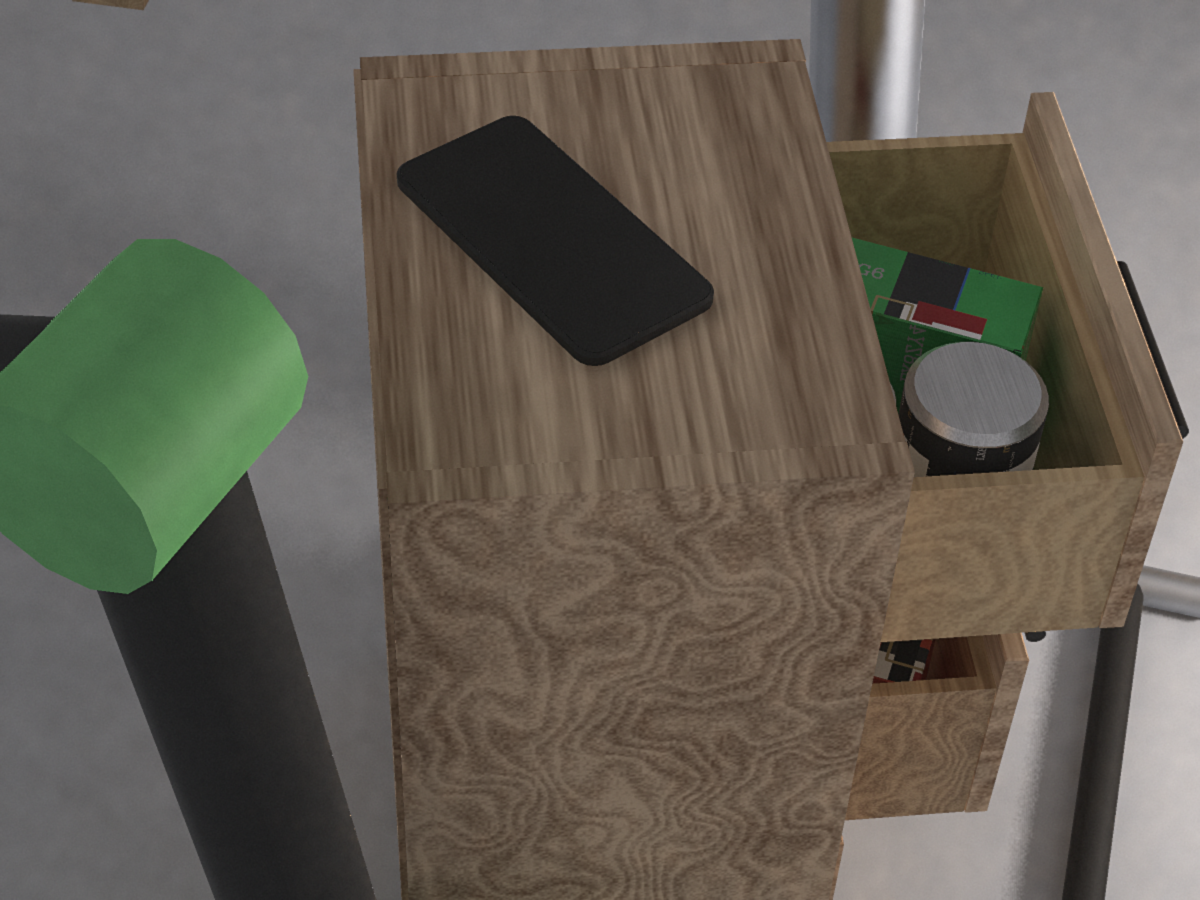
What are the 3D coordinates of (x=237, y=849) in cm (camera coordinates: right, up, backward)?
(-15.5, -17.1, -100.2)

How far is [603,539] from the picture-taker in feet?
3.283

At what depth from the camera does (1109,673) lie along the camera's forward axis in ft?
4.909

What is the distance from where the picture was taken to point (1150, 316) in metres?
1.753

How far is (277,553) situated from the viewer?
1.572 meters

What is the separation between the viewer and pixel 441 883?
1191 mm

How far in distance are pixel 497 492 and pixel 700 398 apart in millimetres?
103

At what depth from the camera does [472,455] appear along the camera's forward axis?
0.988 metres

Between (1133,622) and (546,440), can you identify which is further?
(1133,622)

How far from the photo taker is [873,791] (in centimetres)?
122.2

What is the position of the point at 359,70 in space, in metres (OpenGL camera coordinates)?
(-0.119, 0.188, -1.157)

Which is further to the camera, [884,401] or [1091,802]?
[1091,802]

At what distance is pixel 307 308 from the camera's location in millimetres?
1729

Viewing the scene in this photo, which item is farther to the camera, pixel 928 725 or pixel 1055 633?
pixel 1055 633

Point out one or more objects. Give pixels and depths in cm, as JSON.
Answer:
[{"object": "phone", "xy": [555, 240], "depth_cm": 106.7}]

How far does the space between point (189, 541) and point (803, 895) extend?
0.489 m

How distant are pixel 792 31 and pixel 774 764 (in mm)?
971

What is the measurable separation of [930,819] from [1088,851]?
0.325ft
